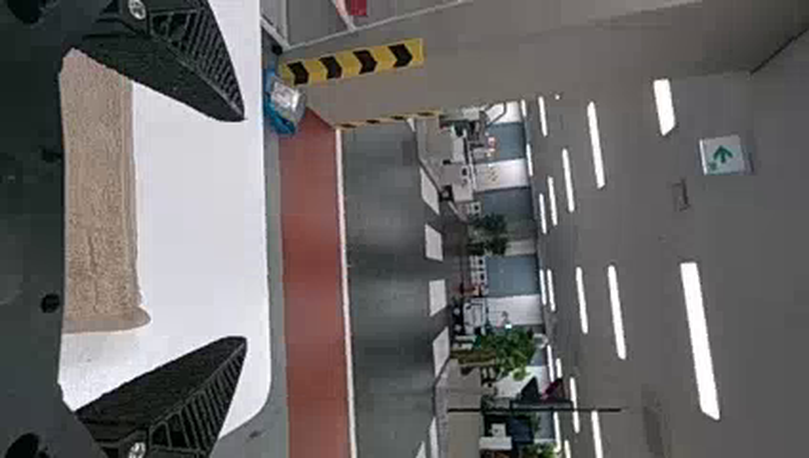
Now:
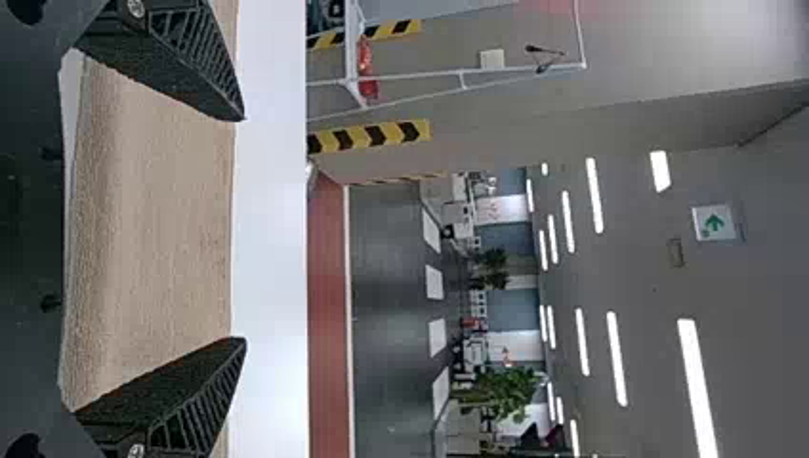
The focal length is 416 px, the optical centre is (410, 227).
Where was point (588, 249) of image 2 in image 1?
[589, 203]
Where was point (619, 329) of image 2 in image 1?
[618, 282]
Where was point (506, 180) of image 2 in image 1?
[505, 143]
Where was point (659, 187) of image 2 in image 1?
[664, 130]
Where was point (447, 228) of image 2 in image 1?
[445, 189]
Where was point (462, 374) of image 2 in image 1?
[463, 336]
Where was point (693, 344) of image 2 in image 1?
[695, 288]
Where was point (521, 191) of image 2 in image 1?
[521, 156]
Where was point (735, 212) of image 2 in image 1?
[745, 141]
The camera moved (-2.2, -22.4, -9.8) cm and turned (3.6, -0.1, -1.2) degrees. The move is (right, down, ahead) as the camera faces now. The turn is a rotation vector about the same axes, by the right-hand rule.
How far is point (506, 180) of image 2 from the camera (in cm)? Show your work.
Same point in image 1: (505, 143)
Lens distortion: small
Without the rotation = (505, 143) rotated by (-3.6, 0.1, 1.2) degrees = (506, 172)
Parallax in y = 172 - 180 = -8 px, too small to triangulate
Depth by eye ~ 1174.2 cm
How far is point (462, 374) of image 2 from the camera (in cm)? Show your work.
Same point in image 1: (463, 336)
Lens distortion: small
Without the rotation = (463, 336) rotated by (-3.6, 0.1, 1.2) degrees = (462, 366)
Parallax in y = 366 - 374 = -8 px, too small to triangulate
Depth by eye ~ 913.3 cm
